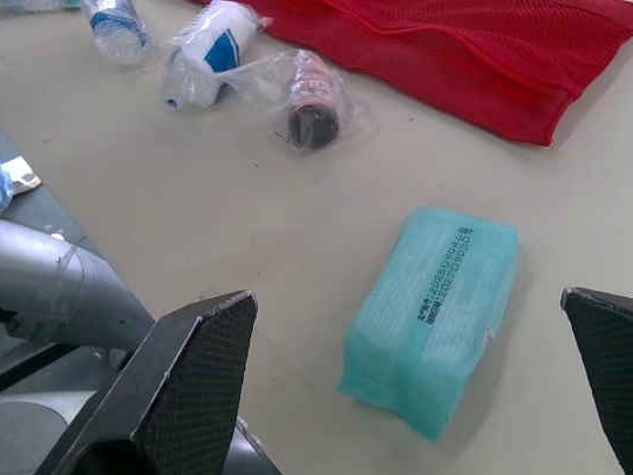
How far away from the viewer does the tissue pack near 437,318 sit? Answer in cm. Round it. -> 16
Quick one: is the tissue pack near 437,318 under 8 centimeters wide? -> yes
